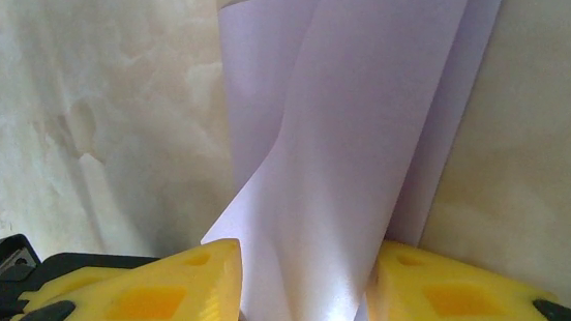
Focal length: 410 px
<question>Right or left: which way to slide the gripper toward the paper @ (376,91)? Tell me briefly.</question>
<answer>It's right for the paper @ (376,91).</answer>
<question>Please tell me how far I should go up or down in the tool frame to center on the paper @ (376,91). In centimetres, please. Tell me briefly.</question>
<answer>Looks like 3.8 centimetres up.</answer>
<question>How far should the end effector advance along its axis to be level with the paper @ (376,91)? In centimetres, please. Tell me briefly.</question>
<answer>Close to 0.9 centimetres.</answer>
